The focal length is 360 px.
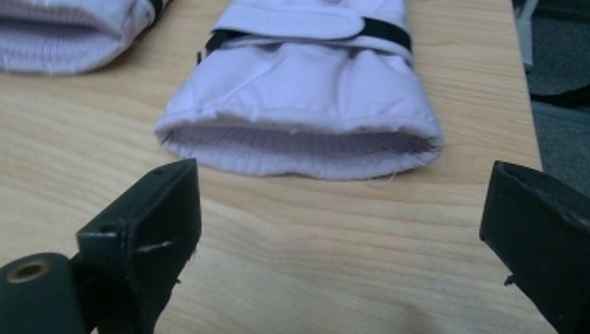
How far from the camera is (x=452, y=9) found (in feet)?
0.86

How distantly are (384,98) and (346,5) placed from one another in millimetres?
83

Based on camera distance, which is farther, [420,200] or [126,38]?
[126,38]

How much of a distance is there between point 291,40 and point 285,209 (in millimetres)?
74

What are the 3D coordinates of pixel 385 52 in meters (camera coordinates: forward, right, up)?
(0.162, 0.042, 0.052)

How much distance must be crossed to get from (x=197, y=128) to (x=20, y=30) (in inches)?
5.72

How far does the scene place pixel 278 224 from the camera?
0.14 meters

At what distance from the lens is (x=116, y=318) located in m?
0.07

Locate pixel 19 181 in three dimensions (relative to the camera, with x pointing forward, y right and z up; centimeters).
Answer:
(16.0, -12.1, -0.6)

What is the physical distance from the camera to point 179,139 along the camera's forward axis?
0.16 m

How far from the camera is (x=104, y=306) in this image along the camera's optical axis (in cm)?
6.7

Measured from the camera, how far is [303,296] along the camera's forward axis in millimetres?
122

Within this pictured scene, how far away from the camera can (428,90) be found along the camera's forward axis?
0.20 meters

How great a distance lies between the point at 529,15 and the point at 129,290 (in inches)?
68.96

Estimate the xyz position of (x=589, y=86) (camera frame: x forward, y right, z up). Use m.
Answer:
(1.056, 0.895, 0.244)

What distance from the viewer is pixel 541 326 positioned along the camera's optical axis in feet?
0.37

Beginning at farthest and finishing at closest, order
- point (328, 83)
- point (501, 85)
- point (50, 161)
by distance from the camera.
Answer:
point (501, 85) > point (50, 161) > point (328, 83)

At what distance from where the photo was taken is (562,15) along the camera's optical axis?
147.8 cm

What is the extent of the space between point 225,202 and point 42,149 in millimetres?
97

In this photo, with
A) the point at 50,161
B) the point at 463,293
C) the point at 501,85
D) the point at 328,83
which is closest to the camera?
the point at 463,293

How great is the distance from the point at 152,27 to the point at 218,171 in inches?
5.84

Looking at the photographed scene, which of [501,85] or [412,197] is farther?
[501,85]

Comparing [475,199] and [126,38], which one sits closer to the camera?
[475,199]
